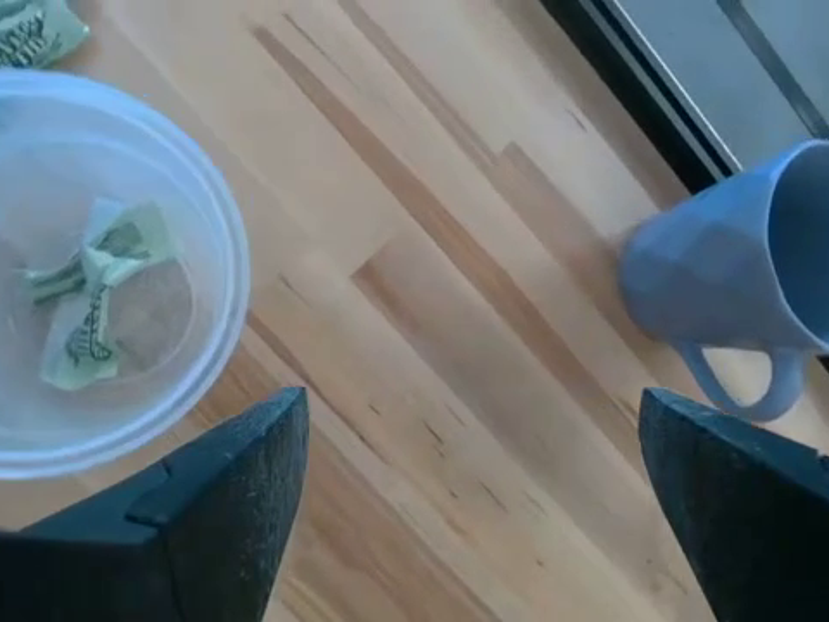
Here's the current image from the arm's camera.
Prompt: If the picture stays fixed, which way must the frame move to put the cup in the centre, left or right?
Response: Right.

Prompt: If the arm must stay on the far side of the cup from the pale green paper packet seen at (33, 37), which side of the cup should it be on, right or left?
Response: Right.

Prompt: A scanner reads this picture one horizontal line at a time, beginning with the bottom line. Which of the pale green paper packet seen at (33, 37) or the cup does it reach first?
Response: The cup.

